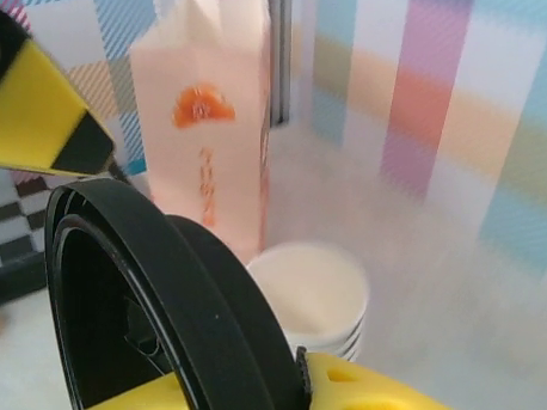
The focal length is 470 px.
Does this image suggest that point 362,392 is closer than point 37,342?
Yes

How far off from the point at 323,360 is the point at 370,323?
0.426 meters

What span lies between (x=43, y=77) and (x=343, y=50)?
1.877 ft

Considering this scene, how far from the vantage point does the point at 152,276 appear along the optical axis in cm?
6.4

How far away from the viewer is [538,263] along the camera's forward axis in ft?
1.796

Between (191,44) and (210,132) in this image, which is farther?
(210,132)

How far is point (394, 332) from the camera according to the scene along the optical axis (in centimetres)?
48.3

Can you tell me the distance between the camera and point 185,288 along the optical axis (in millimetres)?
64

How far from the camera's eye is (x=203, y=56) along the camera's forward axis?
1.262 ft

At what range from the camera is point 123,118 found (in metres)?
0.723

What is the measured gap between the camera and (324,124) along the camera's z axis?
796 millimetres

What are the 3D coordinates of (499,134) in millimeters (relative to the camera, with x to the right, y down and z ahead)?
(253, -79, 532)

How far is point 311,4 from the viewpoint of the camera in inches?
28.25

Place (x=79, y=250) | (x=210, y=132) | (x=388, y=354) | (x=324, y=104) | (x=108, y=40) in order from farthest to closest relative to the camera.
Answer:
1. (x=324, y=104)
2. (x=108, y=40)
3. (x=388, y=354)
4. (x=210, y=132)
5. (x=79, y=250)

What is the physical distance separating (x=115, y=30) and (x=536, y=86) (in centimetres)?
52.8

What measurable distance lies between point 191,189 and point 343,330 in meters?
0.230

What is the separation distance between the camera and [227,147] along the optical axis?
434 millimetres

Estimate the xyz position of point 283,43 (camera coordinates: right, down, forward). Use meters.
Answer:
(0.017, -0.273, 0.795)

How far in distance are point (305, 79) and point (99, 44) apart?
332mm

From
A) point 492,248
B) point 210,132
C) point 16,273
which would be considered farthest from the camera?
point 492,248

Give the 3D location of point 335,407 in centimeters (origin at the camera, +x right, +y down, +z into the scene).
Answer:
(0.9, 3.0, 7.0)

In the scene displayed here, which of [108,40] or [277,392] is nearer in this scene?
[277,392]

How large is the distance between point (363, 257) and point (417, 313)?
97mm
